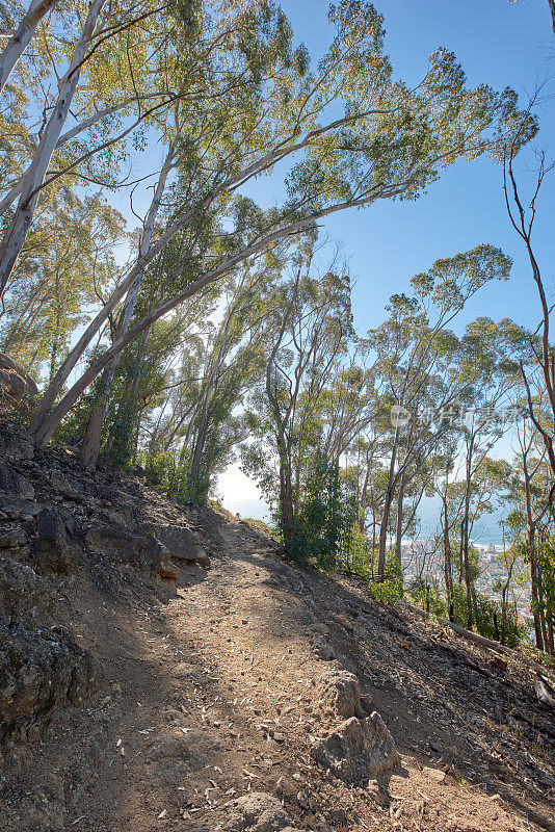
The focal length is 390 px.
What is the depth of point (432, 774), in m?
3.061
